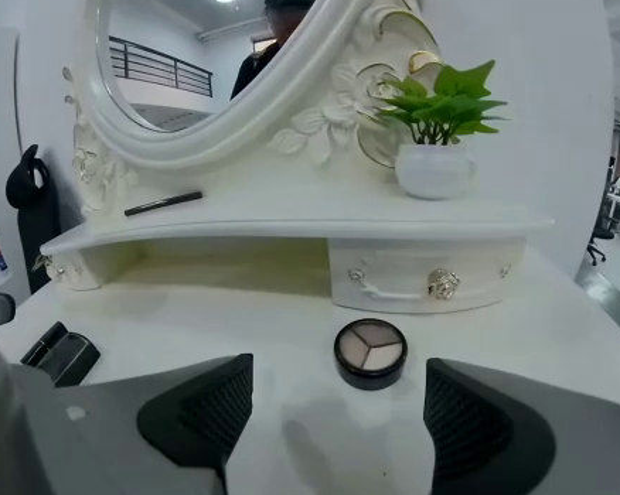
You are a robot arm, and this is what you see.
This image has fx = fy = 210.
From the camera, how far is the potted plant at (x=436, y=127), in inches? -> 5.5 in.
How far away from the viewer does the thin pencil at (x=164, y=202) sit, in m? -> Estimated at 0.289 m.
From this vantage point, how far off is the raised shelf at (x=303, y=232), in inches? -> 5.8 in or so.
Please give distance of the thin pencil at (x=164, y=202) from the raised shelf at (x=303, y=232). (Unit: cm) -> I get 25.9 cm.
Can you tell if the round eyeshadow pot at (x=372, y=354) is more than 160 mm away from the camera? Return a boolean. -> false
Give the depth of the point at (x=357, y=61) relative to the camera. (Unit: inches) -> Somewhere near 7.2 in.
